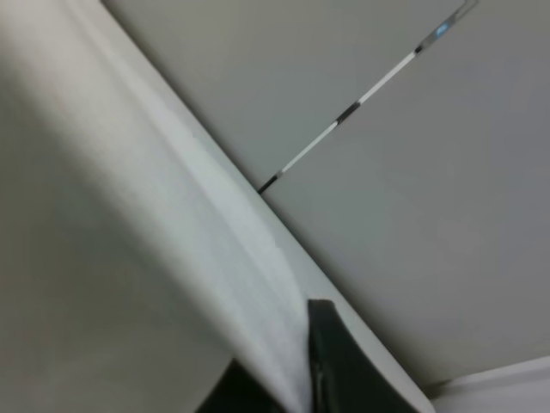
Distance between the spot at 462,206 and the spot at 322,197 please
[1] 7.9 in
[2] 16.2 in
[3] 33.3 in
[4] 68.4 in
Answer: [1]
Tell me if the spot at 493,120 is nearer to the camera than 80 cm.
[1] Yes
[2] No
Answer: [1]
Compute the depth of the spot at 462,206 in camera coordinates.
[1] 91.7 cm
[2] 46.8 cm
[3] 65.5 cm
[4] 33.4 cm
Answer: [3]
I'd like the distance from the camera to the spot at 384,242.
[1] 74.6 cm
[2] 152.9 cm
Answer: [1]
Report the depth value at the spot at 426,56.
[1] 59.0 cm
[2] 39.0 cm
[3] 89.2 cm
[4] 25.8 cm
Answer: [1]
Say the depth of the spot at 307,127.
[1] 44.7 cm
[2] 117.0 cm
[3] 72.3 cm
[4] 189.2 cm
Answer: [3]
